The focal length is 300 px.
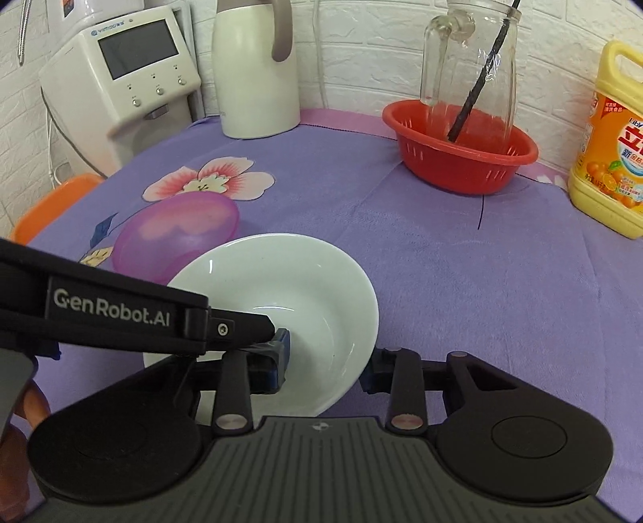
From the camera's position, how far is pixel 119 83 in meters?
0.364

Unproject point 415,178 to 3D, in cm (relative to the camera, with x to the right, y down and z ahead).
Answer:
(10.3, -9.2, 31.1)

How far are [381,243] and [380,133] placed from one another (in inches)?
9.50

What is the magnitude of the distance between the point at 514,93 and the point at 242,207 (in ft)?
0.992

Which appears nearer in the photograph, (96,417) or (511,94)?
(96,417)

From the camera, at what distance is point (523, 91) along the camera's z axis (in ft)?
0.987

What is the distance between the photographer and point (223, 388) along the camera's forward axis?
69 millimetres

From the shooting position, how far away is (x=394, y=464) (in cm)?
4.4

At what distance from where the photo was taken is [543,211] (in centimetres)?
26.9

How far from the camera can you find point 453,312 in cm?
18.8

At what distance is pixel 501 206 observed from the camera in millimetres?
276

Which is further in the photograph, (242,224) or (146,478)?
(242,224)

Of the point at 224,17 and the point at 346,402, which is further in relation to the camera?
the point at 224,17

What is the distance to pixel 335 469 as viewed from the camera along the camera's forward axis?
43 mm

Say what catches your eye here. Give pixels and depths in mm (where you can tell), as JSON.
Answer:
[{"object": "yellow detergent bottle", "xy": [611, 161]}, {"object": "purple bowl", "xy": [177, 237], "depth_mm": 226}, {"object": "white kettle", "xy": [253, 68], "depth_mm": 341}, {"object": "red basket", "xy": [462, 161], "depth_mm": 248}, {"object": "glass jug", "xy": [470, 73]}, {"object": "water dispenser", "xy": [121, 81]}]

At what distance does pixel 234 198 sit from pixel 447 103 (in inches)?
9.72

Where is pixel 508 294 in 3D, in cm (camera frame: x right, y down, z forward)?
(14.1, 2.4, 19.4)

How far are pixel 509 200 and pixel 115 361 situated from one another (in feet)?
1.307
